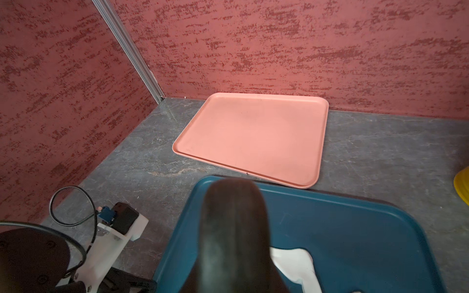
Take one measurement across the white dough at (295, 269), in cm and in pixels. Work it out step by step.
Actual size: about 4.6 cm
Edge pixels: (287, 278), (310, 255)
Size in pixels = sqrt((310 - 287)^2 + (278 - 255)^2) = 33 px
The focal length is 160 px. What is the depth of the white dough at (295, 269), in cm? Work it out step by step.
Distance from the camera = focal length * actual size / size in pixels = 160 * 4.6 / 33 = 22.3 cm
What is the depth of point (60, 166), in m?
0.50
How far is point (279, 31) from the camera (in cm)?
37.8
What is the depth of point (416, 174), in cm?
28.4
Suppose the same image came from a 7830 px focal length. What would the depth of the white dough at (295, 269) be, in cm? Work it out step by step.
Distance from the camera = focal length * actual size / size in pixels = 7830 * 4.6 / 33 = 1091.5 cm
